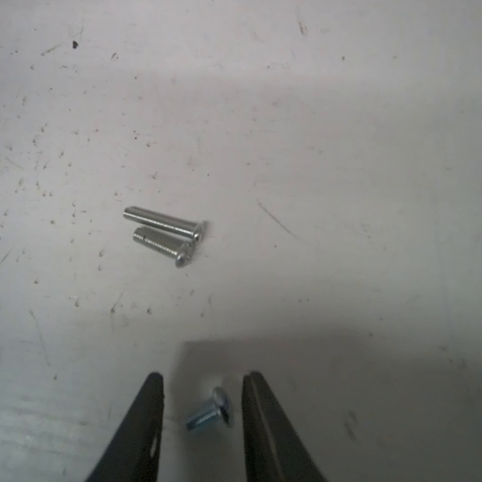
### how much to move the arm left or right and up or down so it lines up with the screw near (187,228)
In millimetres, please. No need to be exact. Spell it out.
Left: six millimetres, up: thirty-three millimetres

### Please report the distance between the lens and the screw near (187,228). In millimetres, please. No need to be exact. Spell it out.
One hundred sixteen millimetres

